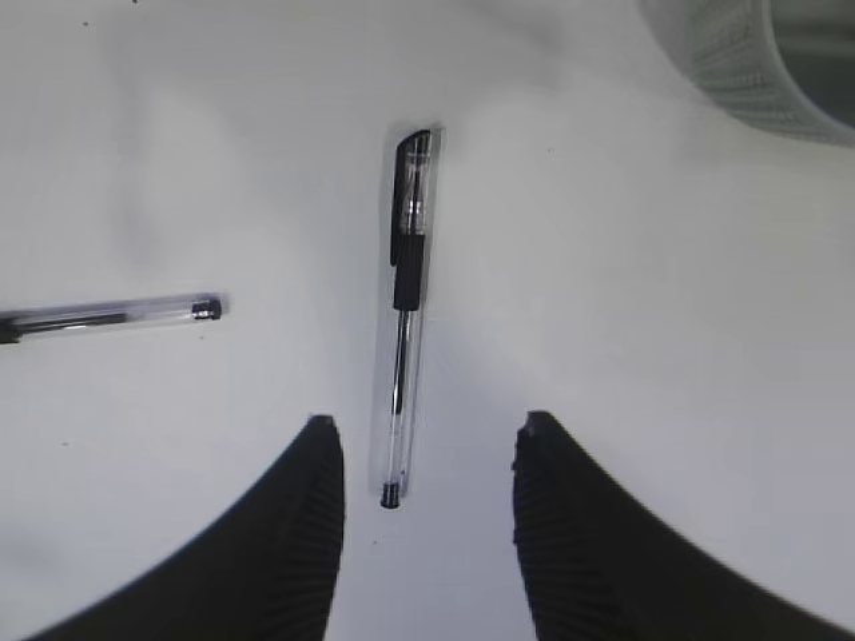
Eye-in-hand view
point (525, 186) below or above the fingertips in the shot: Above.
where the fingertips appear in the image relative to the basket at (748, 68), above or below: Below.
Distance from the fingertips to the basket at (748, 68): 12.3 cm.
